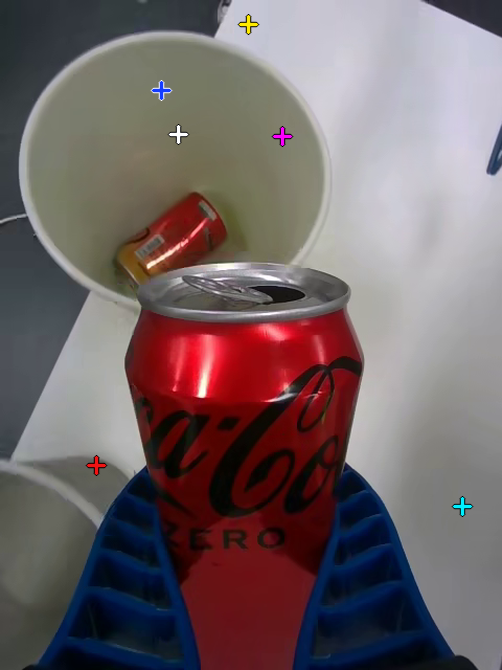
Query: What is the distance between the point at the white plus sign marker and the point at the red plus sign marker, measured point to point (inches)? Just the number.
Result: 14.1
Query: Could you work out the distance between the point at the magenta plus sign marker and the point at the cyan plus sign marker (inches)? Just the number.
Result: 18.6
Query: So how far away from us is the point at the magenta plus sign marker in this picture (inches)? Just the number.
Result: 13.3
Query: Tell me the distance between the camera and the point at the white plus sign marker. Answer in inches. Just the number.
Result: 15.6
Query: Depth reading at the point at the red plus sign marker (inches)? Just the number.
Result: 18.0
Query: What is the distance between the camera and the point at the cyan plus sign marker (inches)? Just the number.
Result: 19.8
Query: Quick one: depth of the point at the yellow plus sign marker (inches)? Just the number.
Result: 23.5
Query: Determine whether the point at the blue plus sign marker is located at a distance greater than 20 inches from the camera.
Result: No.
